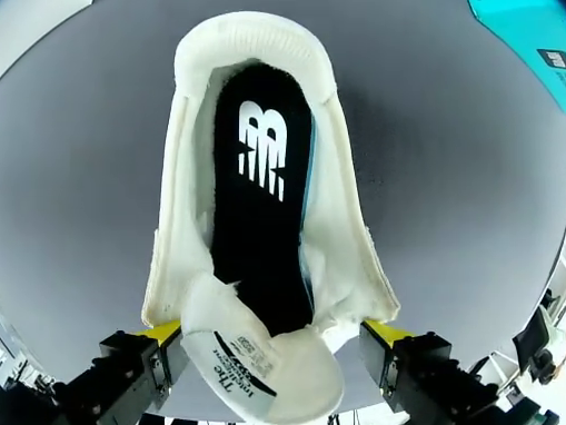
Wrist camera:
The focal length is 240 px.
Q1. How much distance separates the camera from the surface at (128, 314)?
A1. Maybe 21 cm.

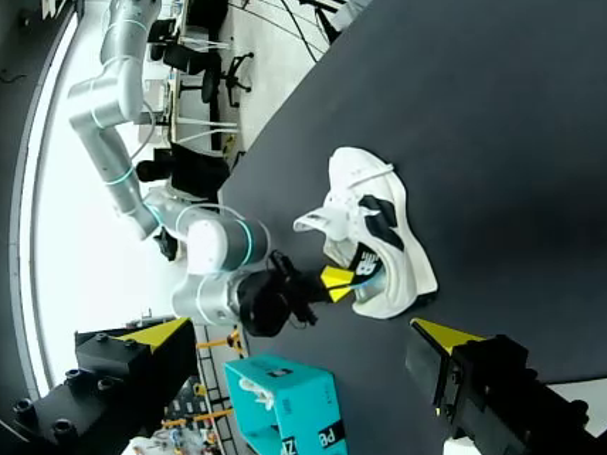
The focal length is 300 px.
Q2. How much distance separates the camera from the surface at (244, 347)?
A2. Maybe 116 cm.

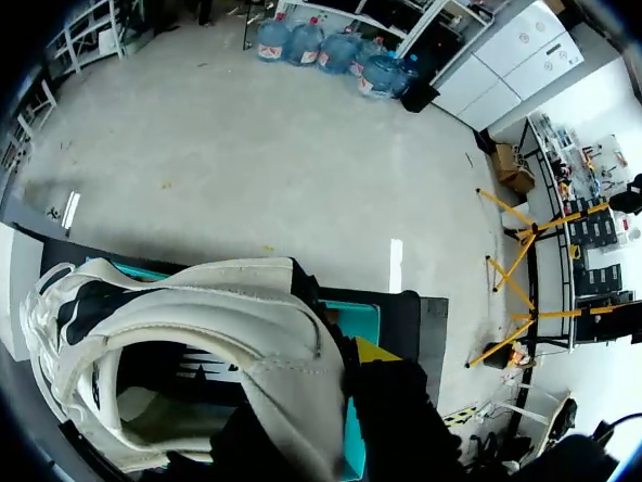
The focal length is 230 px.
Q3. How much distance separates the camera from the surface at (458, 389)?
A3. Maybe 122 cm.

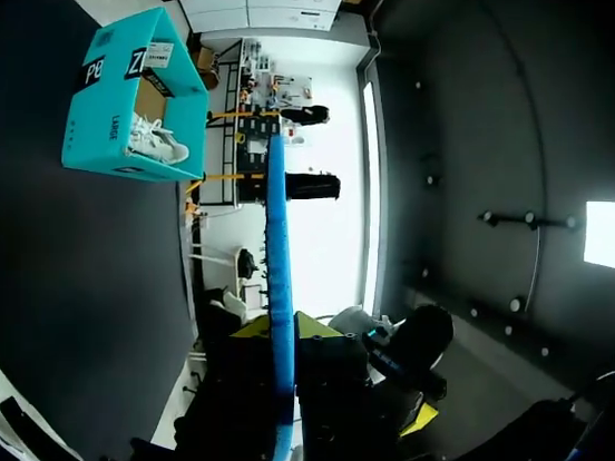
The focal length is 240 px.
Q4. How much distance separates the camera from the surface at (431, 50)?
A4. Maybe 222 cm.

